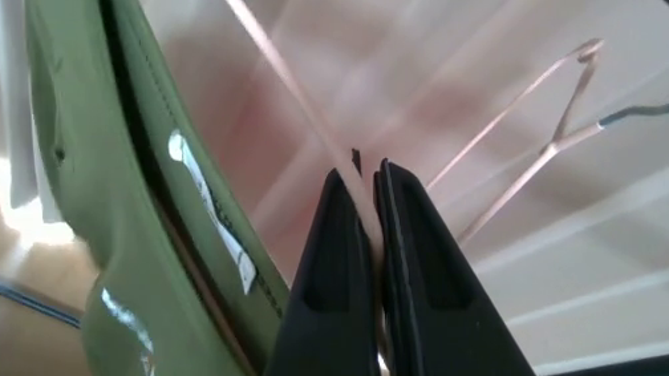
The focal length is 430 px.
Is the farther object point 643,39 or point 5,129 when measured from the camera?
point 5,129

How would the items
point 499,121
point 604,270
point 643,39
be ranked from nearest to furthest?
point 643,39, point 499,121, point 604,270

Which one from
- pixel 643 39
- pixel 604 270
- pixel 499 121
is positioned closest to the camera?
pixel 643 39

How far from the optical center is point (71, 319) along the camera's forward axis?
2.790ft

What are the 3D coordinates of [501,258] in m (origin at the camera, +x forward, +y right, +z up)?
(0.762, 0.297, -0.126)

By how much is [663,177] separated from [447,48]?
33.3 cm

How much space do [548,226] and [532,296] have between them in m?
0.225

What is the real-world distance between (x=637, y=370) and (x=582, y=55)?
0.297m

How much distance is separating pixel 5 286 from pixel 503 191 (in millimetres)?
916

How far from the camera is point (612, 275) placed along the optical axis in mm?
707

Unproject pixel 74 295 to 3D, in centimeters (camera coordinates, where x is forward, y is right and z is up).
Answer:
(86.8, -52.7, -21.9)

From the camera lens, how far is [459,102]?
52.0 centimetres

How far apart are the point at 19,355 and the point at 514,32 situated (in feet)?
3.182

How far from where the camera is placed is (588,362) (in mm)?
929

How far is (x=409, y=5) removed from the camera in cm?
43.0

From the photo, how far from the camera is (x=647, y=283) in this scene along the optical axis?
27.05 inches

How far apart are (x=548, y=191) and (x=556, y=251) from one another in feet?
0.499

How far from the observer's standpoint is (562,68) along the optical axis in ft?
1.476

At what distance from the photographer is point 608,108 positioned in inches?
18.67

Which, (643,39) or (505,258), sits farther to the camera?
(505,258)

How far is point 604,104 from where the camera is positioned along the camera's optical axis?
47.2 centimetres

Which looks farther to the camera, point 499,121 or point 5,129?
point 5,129

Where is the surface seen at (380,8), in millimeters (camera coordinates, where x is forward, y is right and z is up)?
(438, 47, 182)
